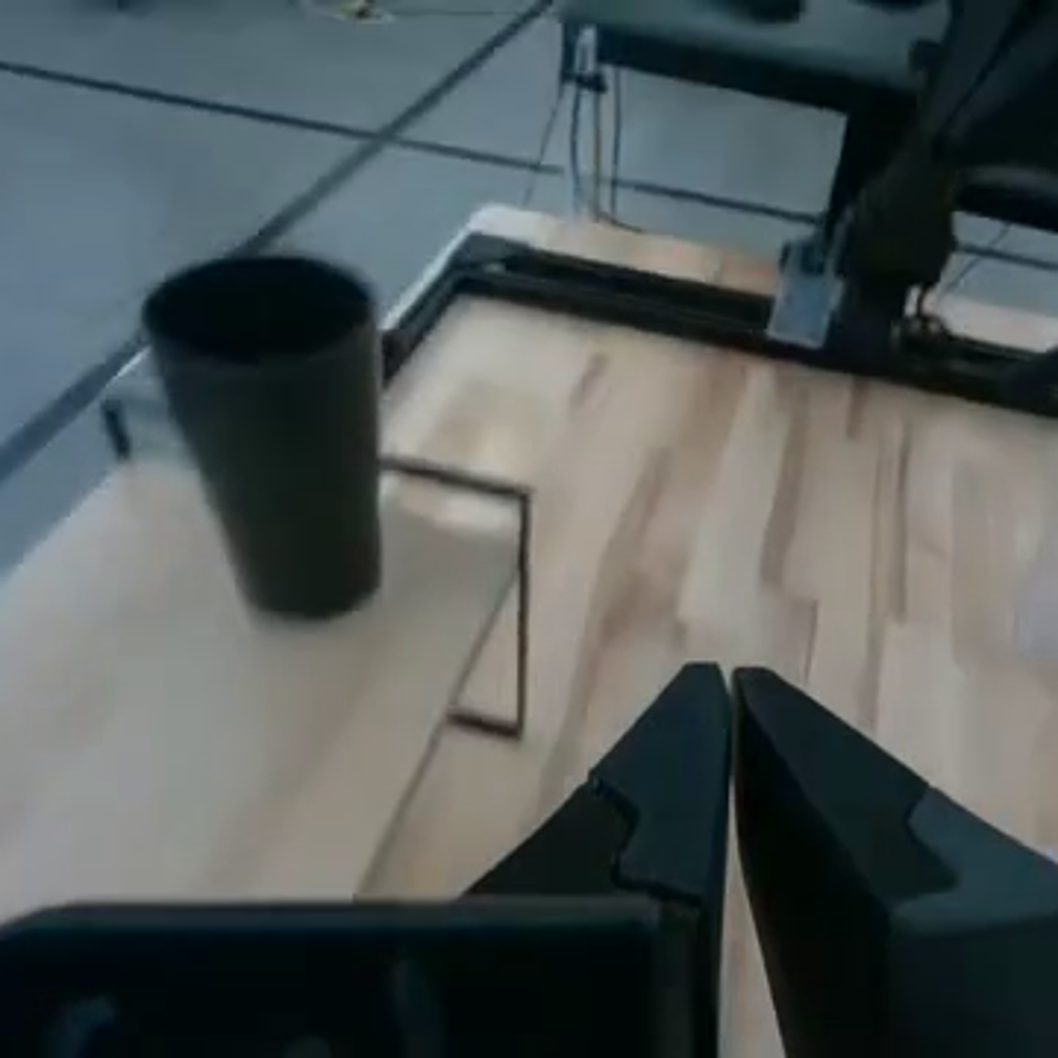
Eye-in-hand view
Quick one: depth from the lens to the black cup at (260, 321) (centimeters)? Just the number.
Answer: 31.1
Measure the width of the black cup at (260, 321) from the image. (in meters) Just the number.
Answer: 0.060
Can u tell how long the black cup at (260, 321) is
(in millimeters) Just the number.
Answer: 120
